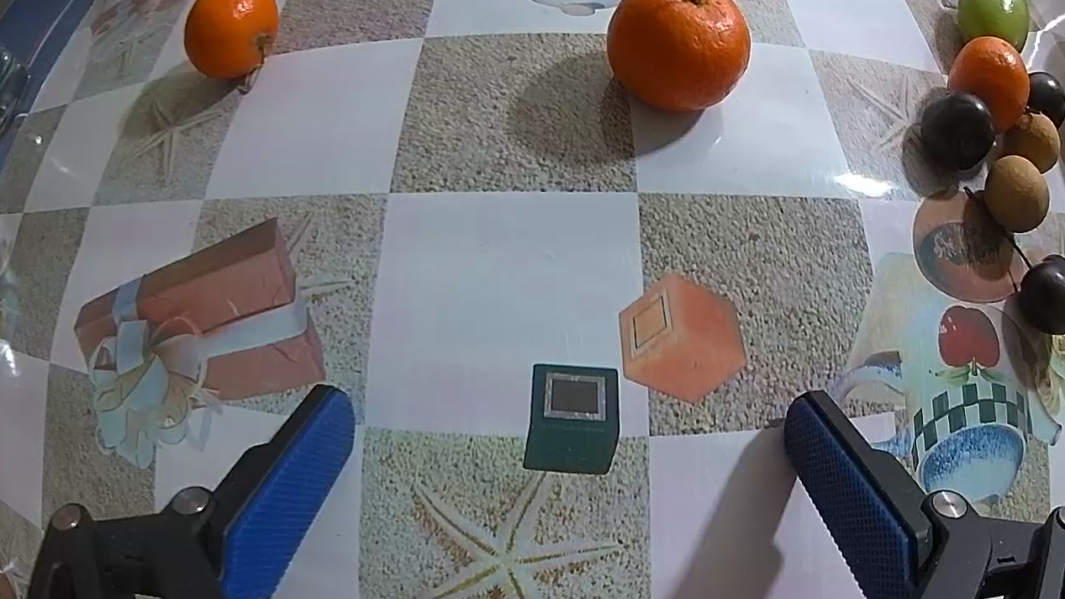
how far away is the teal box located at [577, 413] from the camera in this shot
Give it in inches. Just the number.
4.4
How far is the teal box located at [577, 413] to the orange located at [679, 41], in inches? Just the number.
3.7
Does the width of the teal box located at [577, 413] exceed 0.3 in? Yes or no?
Yes.
